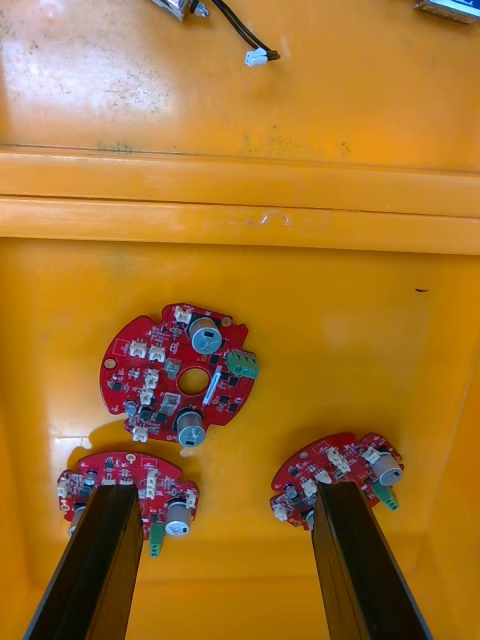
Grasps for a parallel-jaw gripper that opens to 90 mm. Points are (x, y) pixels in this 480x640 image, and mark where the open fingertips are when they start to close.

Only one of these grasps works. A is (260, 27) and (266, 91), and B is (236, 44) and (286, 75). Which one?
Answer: A

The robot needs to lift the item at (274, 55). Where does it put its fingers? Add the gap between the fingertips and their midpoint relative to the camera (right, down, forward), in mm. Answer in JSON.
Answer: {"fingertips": [[258, 26], [264, 92]], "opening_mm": 28, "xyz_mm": [15, -121, 189]}

